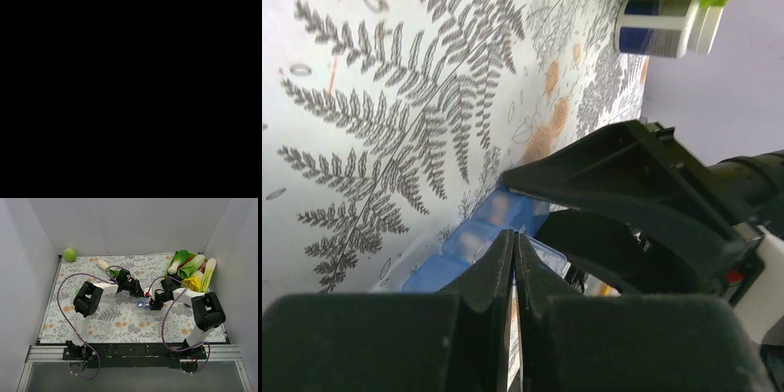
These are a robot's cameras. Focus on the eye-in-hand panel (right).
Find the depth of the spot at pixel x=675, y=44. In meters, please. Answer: approx. 0.292m
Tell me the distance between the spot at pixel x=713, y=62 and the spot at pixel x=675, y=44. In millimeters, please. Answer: approx. 281mm
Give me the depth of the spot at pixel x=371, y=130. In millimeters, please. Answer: approx. 110mm
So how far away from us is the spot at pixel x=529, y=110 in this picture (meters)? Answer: approx. 0.206m
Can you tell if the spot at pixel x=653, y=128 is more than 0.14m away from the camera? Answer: yes
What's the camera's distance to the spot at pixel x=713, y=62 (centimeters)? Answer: approx. 50.4cm
